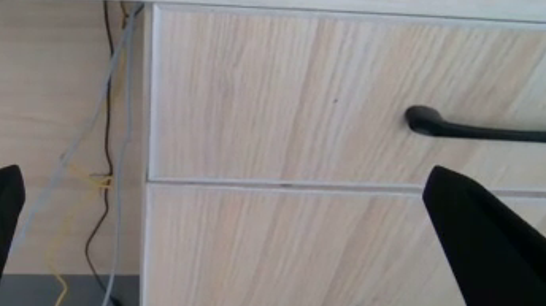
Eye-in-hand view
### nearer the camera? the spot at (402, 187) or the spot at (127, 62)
spot at (402, 187)

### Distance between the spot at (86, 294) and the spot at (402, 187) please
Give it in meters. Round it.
0.99

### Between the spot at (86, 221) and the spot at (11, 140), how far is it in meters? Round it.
0.25

